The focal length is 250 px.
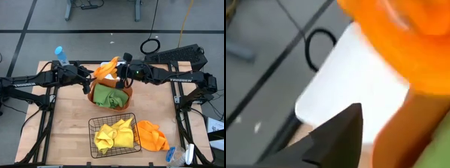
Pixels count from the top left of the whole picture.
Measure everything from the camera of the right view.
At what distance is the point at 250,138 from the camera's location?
1.751 meters

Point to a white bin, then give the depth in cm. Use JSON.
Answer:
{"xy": [347, 86], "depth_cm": 36.5}

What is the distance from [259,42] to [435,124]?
222.1 centimetres

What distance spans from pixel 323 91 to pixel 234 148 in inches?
62.23

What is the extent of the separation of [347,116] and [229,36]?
2675 mm

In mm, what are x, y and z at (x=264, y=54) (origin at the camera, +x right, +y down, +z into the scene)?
(-604, -250, 2208)

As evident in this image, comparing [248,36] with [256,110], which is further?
[248,36]

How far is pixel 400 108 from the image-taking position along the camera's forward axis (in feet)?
0.847

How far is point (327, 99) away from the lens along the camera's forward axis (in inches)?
13.96

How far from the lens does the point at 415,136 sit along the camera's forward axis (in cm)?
28.7

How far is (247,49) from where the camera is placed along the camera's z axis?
7.320 ft

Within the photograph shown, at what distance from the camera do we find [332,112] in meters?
0.344

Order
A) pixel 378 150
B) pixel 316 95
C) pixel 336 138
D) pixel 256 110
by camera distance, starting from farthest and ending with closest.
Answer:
pixel 256 110 → pixel 316 95 → pixel 378 150 → pixel 336 138

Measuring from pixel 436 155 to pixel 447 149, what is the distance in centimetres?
1.4

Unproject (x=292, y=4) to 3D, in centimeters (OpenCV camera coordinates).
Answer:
(-43.2, -79.0, 251.6)

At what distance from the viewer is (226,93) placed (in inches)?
82.33

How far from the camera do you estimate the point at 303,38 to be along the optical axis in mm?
2172

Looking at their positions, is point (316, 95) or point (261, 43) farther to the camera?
point (261, 43)
